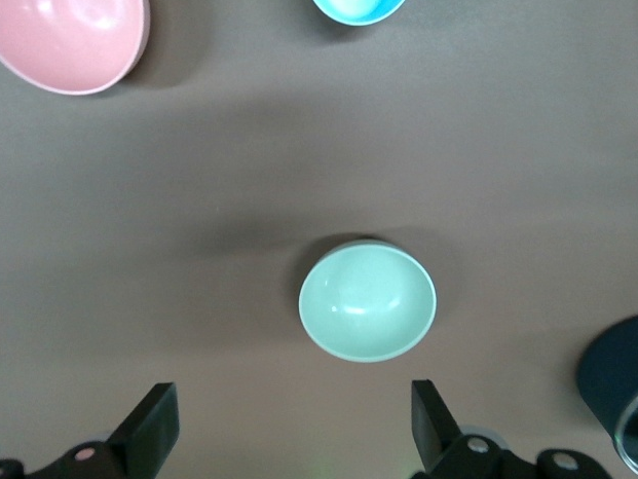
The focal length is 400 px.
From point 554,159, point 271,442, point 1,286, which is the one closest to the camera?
point 554,159

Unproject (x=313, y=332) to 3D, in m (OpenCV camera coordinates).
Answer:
(-0.005, 0.096, 0.411)

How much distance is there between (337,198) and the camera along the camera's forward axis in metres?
0.399

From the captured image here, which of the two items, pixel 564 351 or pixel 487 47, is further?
pixel 564 351

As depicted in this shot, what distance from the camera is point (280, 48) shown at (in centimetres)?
34.5

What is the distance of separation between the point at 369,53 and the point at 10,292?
47.4 cm

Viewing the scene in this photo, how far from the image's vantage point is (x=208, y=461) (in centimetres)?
56.2

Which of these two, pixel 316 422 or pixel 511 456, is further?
pixel 316 422

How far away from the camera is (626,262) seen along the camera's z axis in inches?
16.22

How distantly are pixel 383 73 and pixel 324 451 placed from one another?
0.484 metres

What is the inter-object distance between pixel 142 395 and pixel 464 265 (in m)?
0.435

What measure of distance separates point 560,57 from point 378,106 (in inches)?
6.27

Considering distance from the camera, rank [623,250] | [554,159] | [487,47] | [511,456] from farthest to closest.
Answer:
[623,250] → [554,159] → [487,47] → [511,456]

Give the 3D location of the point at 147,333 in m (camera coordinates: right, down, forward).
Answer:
(-0.206, 0.113, 0.475)

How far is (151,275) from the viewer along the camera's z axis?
44.3cm

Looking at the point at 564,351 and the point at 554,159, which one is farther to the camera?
the point at 564,351

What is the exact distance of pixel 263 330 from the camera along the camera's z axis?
46.7 cm

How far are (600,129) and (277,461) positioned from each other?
55.7cm

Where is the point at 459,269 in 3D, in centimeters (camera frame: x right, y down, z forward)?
(15.1, 3.3, 42.5)

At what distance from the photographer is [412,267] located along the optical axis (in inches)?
15.61

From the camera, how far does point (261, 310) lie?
0.456 m

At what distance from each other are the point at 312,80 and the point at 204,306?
272 mm

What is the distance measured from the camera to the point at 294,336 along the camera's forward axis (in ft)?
1.538
